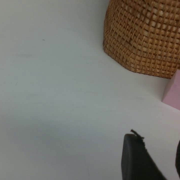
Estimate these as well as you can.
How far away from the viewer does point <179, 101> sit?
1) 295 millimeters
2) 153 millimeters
1
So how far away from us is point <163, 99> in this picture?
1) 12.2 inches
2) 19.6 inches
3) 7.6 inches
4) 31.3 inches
1
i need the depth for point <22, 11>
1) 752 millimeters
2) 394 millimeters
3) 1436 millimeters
2
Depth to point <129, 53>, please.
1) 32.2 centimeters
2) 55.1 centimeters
1
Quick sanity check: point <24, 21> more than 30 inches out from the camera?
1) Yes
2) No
2
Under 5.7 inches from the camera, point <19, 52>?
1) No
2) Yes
1
